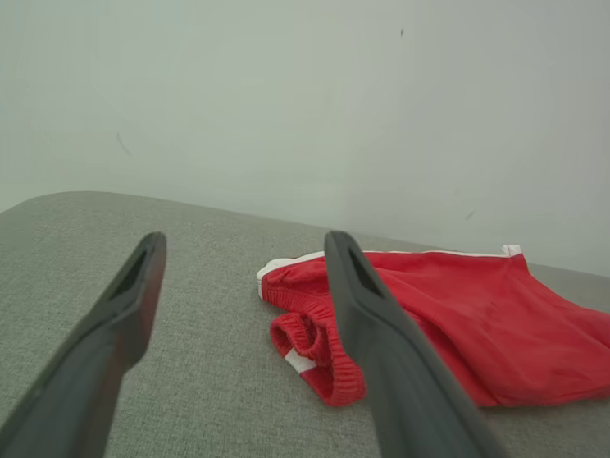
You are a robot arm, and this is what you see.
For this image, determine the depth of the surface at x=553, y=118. approx. 59.2 centimeters
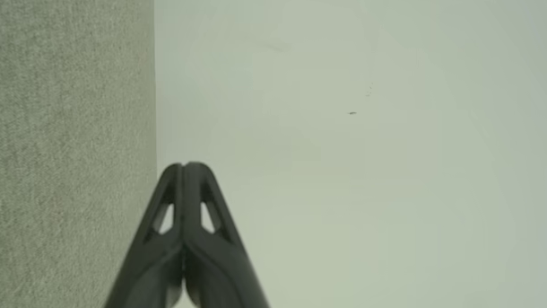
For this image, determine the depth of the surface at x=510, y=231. approx. 46.3 centimeters
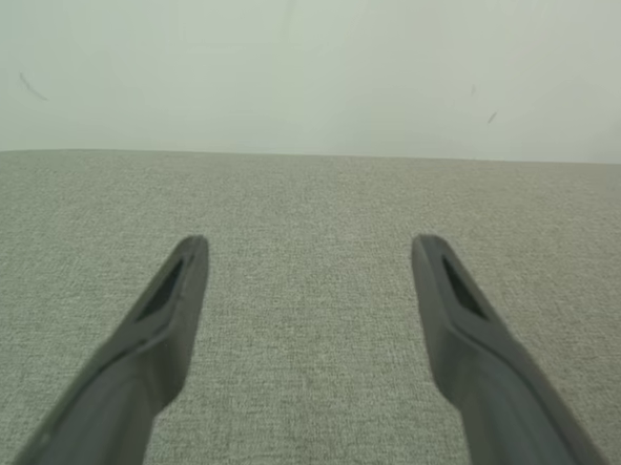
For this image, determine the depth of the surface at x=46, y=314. approx. 26.0 centimeters
